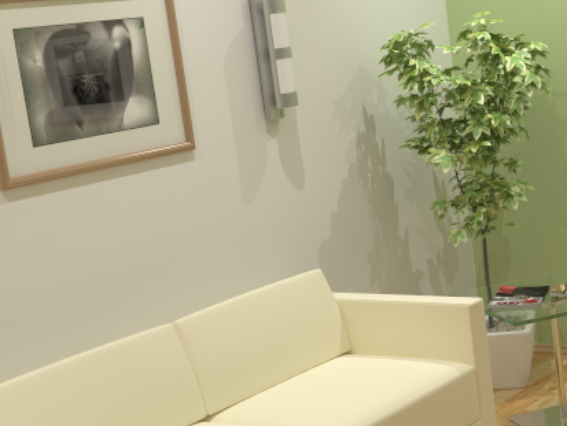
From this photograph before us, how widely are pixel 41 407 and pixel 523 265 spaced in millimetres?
3363

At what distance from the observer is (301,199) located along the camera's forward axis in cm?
576

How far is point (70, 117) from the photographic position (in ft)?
15.5

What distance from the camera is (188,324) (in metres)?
4.74

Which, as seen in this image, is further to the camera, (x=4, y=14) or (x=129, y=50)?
(x=129, y=50)

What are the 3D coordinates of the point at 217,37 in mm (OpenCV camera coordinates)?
(-283, -758, 5345)

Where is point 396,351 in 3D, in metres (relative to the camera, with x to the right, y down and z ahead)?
(0.49, 0.60, 5.21)

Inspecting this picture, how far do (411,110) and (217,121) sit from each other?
4.85 ft

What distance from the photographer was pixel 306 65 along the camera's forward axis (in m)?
5.81

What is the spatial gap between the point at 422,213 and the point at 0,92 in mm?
2726

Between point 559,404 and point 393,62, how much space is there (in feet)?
5.95

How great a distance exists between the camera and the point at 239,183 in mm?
5440

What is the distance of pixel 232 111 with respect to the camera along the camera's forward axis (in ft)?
17.8

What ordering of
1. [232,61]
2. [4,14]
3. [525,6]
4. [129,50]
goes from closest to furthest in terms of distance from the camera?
[4,14]
[129,50]
[232,61]
[525,6]

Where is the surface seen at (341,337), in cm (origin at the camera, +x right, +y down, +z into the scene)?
(25, 54, 531)

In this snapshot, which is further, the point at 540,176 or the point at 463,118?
the point at 540,176

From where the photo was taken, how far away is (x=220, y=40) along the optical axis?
17.6 ft

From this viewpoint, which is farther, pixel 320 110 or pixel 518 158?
pixel 518 158

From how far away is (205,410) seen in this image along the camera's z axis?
15.3 feet

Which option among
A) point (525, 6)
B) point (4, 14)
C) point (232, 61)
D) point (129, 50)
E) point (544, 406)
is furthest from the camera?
point (525, 6)

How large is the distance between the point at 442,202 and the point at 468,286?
0.83m

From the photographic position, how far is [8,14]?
453 cm

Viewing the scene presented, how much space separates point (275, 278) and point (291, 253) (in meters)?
0.16
